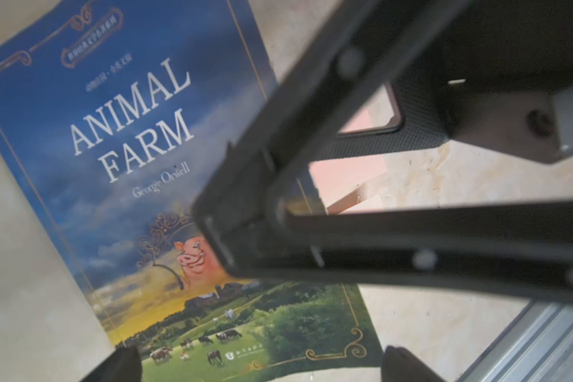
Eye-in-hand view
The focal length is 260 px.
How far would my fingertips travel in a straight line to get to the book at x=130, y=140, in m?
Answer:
0.106 m
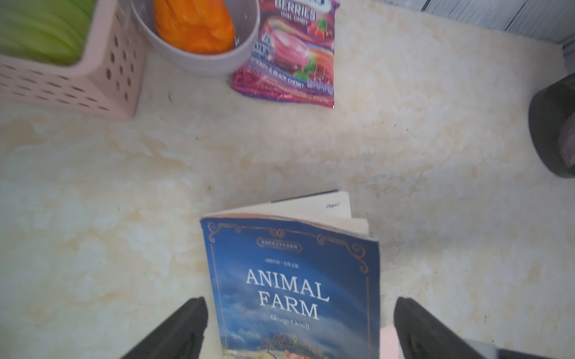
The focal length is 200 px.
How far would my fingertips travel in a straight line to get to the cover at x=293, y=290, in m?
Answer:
0.057 m
